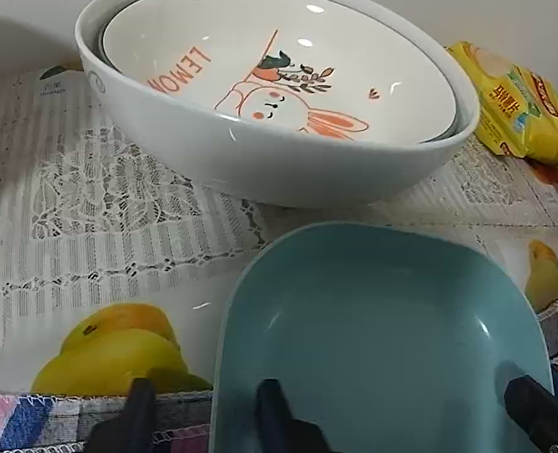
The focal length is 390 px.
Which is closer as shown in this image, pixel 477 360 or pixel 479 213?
pixel 477 360

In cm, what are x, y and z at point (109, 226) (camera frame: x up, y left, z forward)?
(0.2, 7.3, 15.7)

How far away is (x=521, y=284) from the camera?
0.636 feet

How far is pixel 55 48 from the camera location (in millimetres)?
224

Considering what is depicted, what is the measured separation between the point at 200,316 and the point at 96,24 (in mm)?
146

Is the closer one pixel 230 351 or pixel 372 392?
pixel 230 351

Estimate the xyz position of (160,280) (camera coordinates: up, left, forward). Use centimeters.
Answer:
(-2.1, 4.6, 14.5)

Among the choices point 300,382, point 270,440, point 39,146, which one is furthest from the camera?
point 39,146

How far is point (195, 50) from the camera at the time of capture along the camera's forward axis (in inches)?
8.80

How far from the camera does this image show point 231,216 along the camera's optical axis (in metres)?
0.175

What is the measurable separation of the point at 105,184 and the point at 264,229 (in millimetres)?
78

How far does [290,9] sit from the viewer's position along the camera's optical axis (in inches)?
9.37

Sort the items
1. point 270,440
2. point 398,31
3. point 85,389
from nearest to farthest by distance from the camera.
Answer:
point 270,440
point 85,389
point 398,31

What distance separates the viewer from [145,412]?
8.4cm

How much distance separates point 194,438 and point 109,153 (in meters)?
0.145

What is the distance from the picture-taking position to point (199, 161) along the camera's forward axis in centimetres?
13.2

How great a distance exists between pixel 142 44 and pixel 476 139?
0.834 ft

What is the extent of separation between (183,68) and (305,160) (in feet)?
0.447

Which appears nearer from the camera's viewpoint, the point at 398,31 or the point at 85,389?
the point at 85,389

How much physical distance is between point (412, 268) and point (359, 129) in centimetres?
9.3

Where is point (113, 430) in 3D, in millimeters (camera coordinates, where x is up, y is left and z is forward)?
(-46, 37, 73)

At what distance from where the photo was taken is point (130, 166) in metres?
0.181

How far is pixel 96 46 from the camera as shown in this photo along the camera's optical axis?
144 millimetres
